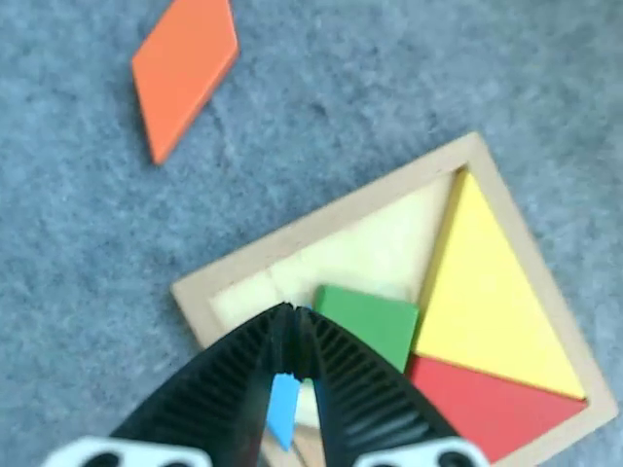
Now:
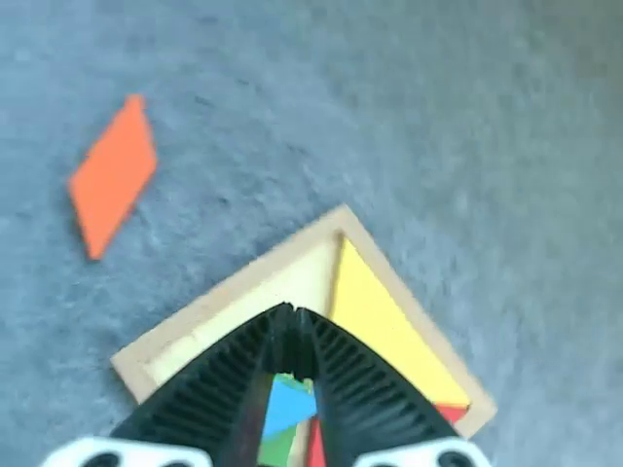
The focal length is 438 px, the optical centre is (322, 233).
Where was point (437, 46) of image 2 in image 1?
out of view
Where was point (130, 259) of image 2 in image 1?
[199, 168]
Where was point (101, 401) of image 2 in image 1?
[154, 331]
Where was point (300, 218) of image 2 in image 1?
[413, 143]
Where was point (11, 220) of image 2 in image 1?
[56, 100]
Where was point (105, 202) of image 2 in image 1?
[174, 91]
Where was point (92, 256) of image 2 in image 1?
[153, 159]
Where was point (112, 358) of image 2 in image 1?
[171, 285]
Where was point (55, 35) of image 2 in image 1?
out of view
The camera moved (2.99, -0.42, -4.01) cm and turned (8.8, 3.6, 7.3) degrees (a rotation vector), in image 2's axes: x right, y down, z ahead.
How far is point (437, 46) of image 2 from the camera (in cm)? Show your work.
Match in image 1: out of view, so can't triangulate
Estimated depth: about 24.2 cm
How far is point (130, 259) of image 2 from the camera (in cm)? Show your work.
Match in image 1: (199, 168)
Lens distortion: small
With the camera's turn undone = (199, 168) rotated by (-8.8, -3.6, -7.3) degrees = (167, 253)
Disparity in x = 167 - 130 = 37 px
Pixels from centre = 167 - 322 = -155 px
Depth = (focal length * move right - pixels from centre * move ahead) / disparity = (438 * 2.99 - (-155) * (-4.01)) / 37 = (1309.62 - 621.55) / 37 = 688.07 / 37 = 18.6 cm
